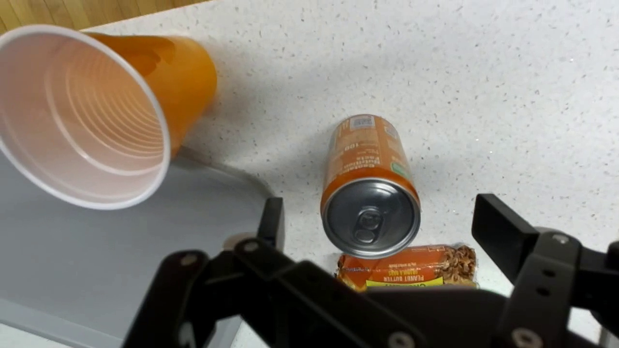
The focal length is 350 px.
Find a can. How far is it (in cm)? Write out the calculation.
Location: (370, 210)
Endpoints: (323, 186), (414, 186)
Span in the image = 414 - 323 = 91 px
Physical span ≈ 4.9 cm
Depth = focal length · physical span / span in the image = 350 · 4.9 / 91 = 18.8 cm
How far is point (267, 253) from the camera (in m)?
0.108
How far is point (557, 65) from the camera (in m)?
0.246
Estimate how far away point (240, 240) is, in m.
0.119
